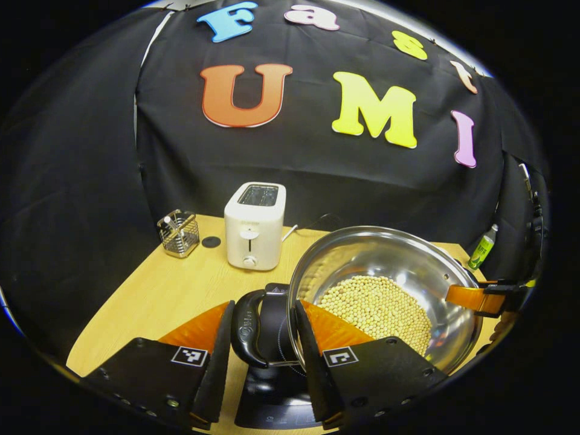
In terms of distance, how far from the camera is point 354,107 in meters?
0.58

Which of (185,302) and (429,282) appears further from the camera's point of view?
(185,302)

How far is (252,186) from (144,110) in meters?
0.61

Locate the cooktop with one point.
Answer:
(275, 386)

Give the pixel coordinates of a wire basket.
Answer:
[178,233]

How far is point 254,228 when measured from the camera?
367mm

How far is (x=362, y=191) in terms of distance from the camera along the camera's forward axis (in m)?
0.71

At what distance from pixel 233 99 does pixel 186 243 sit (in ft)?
1.86

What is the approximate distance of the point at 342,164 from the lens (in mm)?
667

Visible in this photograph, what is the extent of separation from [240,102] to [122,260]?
2.729ft

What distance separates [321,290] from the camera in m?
0.22

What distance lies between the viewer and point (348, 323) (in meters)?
0.10

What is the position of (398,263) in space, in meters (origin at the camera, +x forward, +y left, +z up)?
(0.254, -0.167, -0.077)

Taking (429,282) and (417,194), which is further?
(417,194)

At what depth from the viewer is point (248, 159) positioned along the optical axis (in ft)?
2.12

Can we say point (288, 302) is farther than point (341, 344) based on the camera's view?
Yes

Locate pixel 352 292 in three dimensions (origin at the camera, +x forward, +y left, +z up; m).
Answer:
(0.233, -0.087, -0.114)

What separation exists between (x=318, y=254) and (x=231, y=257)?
26.3 centimetres

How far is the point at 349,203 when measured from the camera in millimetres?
733
